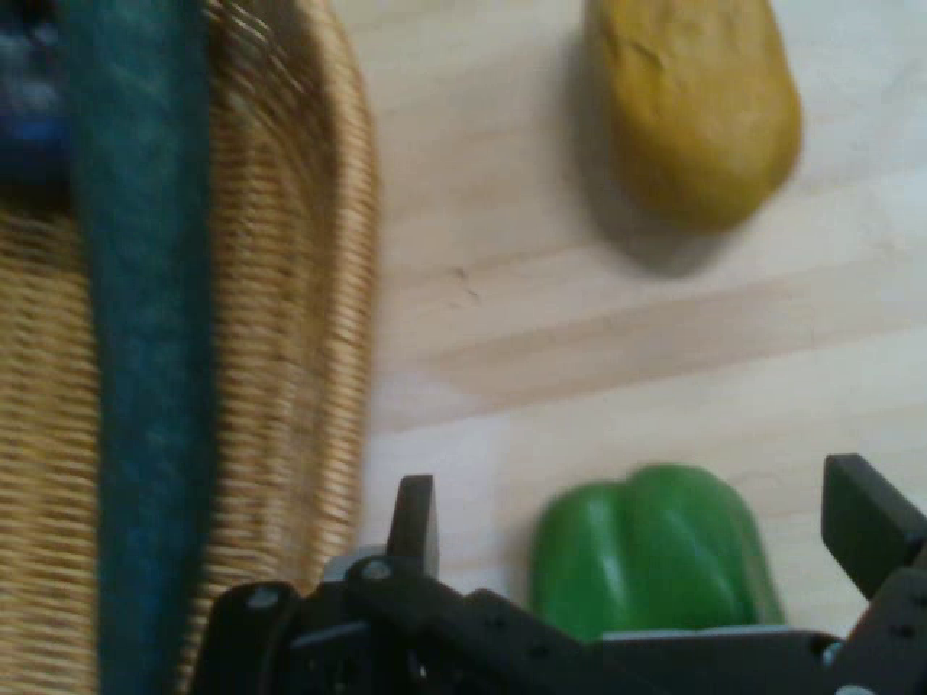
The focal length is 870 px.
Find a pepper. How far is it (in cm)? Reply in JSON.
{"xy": [653, 559], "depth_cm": 24.1}
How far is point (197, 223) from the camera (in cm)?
25.6
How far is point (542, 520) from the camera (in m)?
0.276
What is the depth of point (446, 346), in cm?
29.9
